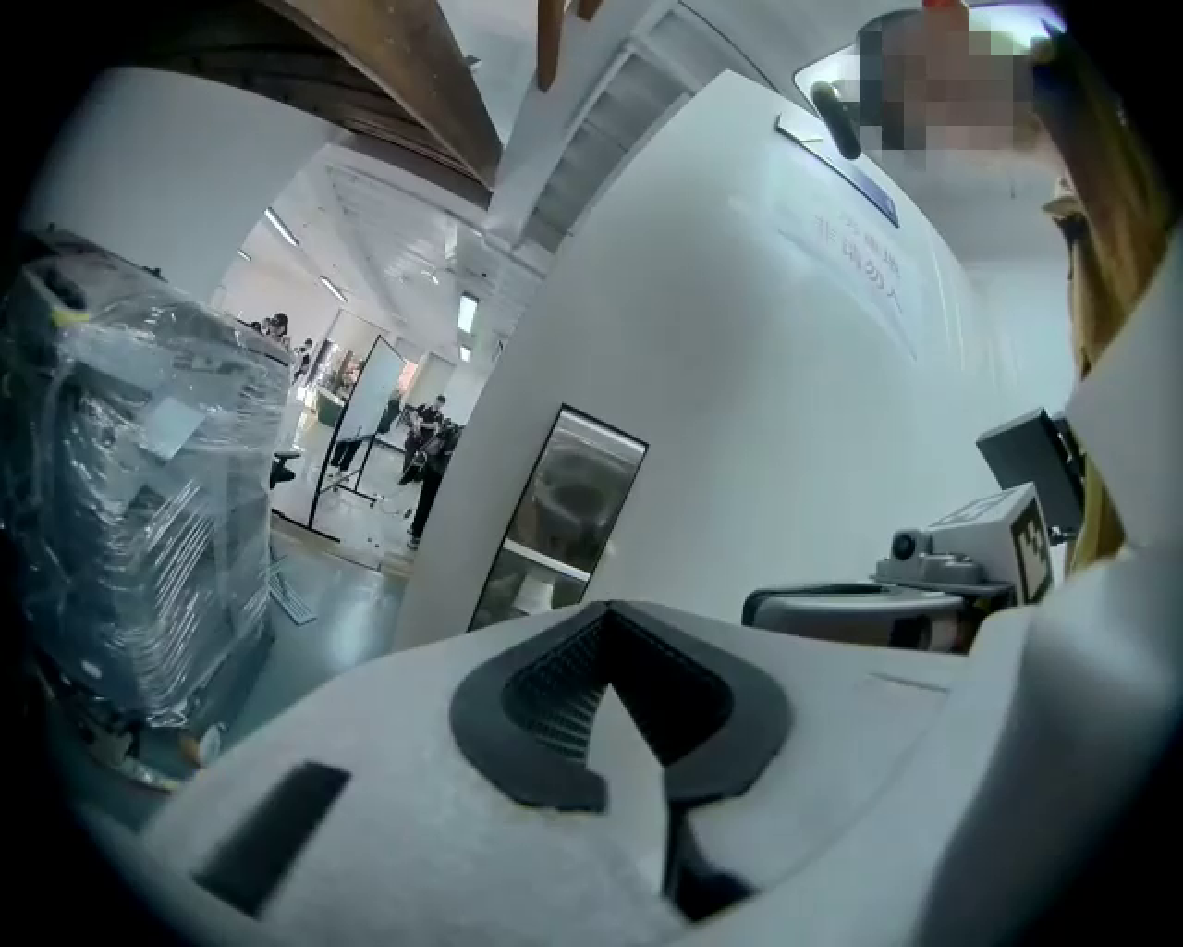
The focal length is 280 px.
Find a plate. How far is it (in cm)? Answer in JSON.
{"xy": [559, 516], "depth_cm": 15.6}
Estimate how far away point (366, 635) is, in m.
1.037
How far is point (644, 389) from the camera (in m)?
0.169
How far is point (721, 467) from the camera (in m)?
0.178
